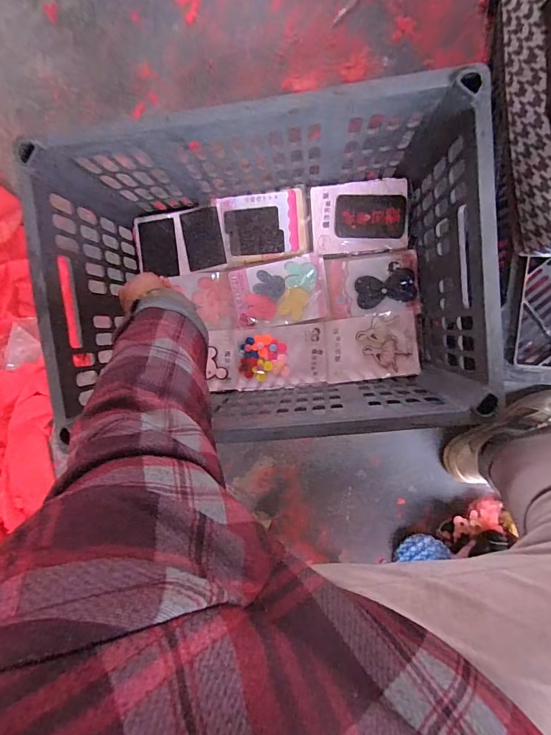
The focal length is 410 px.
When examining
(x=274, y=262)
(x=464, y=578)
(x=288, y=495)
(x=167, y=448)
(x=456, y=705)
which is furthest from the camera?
(x=288, y=495)

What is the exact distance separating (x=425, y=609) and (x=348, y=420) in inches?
7.20

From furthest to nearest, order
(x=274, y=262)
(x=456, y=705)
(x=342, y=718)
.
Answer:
1. (x=274, y=262)
2. (x=456, y=705)
3. (x=342, y=718)

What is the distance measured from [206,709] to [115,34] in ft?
2.895

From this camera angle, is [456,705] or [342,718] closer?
[342,718]

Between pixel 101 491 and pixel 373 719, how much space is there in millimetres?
161

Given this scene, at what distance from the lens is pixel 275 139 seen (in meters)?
0.455

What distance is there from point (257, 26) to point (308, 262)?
1.313 feet

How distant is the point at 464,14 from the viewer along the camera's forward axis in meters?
0.626

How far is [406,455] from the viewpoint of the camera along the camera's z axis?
0.693m

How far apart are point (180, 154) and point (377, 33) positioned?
424mm

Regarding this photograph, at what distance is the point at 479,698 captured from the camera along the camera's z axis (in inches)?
7.83

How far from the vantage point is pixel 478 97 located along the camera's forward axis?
14.77 inches

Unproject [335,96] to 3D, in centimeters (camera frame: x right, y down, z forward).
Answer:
(5.8, -26.1, 39.2)

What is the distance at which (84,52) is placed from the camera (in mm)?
676

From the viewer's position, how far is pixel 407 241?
60.6 centimetres

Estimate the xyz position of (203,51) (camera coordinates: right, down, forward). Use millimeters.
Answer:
(-117, -513, 661)

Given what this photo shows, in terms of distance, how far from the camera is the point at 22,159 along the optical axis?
1.334 feet

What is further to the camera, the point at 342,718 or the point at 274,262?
the point at 274,262

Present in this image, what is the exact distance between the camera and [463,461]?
2.096 ft

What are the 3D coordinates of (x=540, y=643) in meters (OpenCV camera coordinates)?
(0.163, 0.170, 0.250)

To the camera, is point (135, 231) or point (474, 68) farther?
point (135, 231)

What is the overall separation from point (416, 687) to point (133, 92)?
0.830 m
